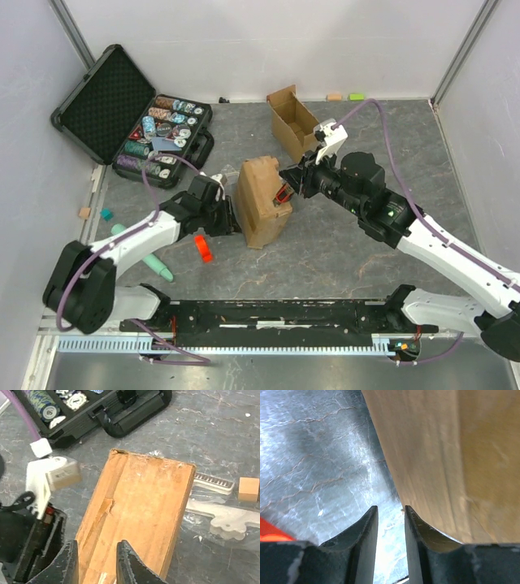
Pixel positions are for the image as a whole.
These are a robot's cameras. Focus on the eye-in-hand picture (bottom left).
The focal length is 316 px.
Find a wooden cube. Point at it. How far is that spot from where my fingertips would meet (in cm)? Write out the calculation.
Where the fingertips would meet: pixel (99, 546), depth ~ 15.0 cm
Wooden cube: pixel (249, 488), depth ~ 42.1 cm
Ahead = object depth - fingertip depth = 42.1 - 15.0 = 27.1 cm
Right of the fingertips ~ 19.9 cm
Down from the fingertips ~ -4.7 cm
Distance = sqrt(ahead**2 + right**2 + down**2) = sqrt(27.1**2 + 19.9**2 + (-4.7)**2) = 33.9 cm
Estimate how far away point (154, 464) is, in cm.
26.6
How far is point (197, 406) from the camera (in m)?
0.541
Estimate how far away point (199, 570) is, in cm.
41.8
